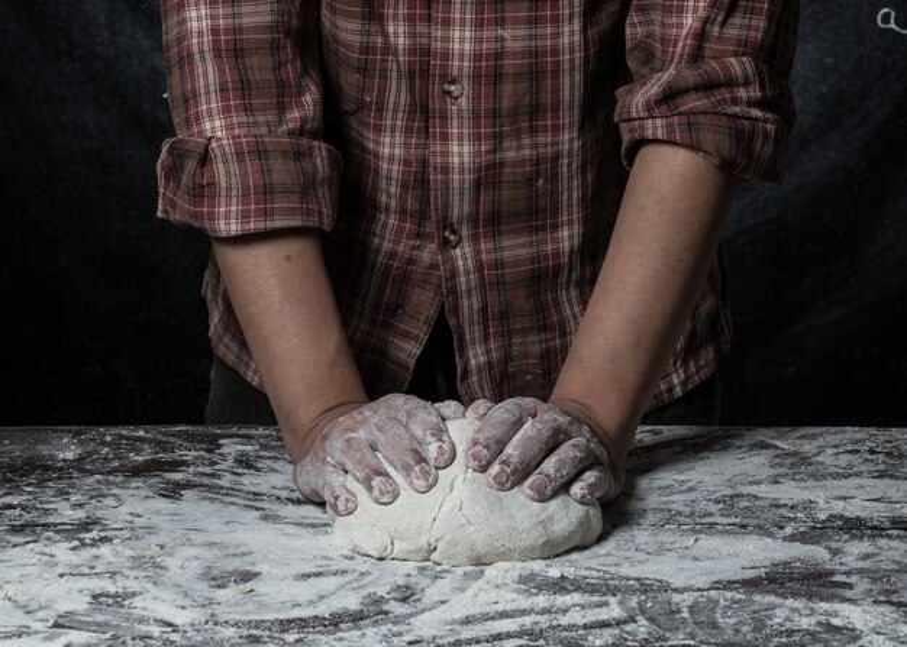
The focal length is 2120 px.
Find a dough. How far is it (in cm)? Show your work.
Position in the image: (464, 518)
Endpoints: (336, 518), (600, 521)
Size in pixels = sqrt((600 - 336)**2 + (521 - 518)**2) = 264 px
True size ~ 16.0 cm
Depth = focal length * true size / size in pixels = 2120 * 16.0 / 264 = 128.5 cm
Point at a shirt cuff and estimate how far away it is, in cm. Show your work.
Position in the image: (248, 184)
Endpoints: (158, 183), (338, 184)
Size in pixels = sqrt((338 - 158)**2 + (184 - 183)**2) = 180 px
True size ~ 12.2 cm
Depth = focal length * true size / size in pixels = 2120 * 12.2 / 180 = 143.7 cm
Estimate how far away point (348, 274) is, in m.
1.55
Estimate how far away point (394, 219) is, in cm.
152.8
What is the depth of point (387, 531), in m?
1.29
